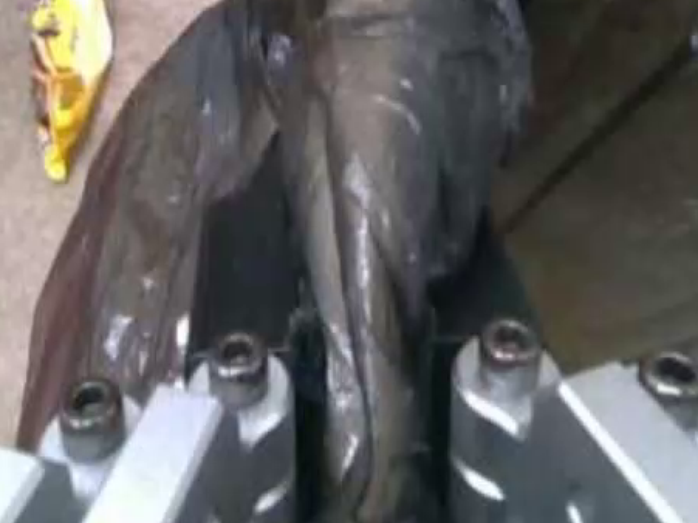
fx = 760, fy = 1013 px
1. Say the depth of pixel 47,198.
676 mm
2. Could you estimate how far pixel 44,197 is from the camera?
675 mm
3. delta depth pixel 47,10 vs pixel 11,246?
120 mm
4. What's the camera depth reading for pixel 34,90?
733 mm
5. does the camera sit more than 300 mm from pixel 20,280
yes
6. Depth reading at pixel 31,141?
712 mm
